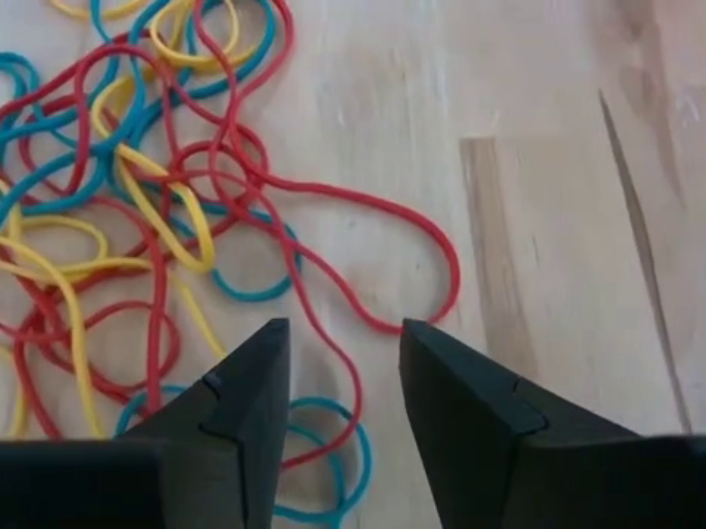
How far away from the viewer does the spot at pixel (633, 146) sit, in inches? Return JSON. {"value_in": 5.8}
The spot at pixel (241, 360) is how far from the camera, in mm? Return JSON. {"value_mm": 79}
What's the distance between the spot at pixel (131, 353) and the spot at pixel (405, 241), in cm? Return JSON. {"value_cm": 8.4}
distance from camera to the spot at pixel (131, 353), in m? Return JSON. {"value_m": 0.130}
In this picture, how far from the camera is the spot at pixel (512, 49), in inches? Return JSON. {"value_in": 6.3}
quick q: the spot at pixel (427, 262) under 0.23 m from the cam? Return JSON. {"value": true}
